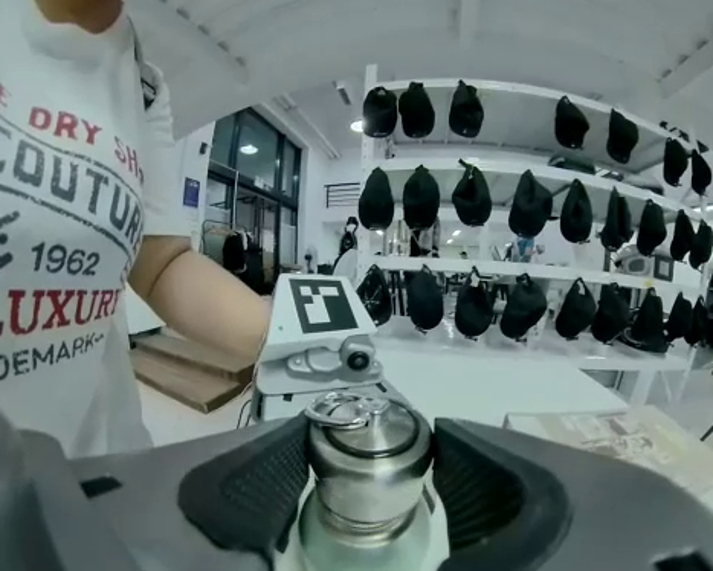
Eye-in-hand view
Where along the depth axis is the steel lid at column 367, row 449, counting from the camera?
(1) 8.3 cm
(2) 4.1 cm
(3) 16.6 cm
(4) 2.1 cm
1
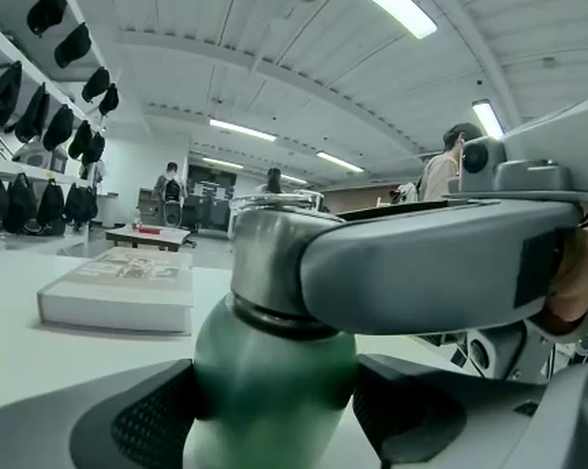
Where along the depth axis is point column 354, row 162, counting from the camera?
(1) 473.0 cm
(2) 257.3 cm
1
